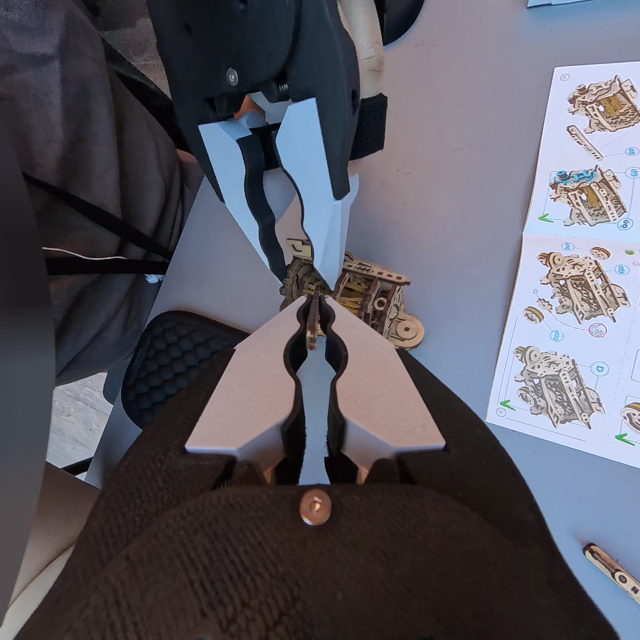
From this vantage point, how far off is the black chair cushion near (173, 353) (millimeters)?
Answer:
Roughly 272 millimeters from the viewpoint.
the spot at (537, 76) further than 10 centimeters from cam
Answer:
yes
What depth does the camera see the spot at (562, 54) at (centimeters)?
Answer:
About 23.2 centimeters.
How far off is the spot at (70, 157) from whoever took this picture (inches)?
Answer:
Somewhere near 8.9 inches.
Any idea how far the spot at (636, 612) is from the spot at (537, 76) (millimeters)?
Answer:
Somewhere around 397 millimeters.
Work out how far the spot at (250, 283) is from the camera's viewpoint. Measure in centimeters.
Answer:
I'd say 28.3 centimeters.
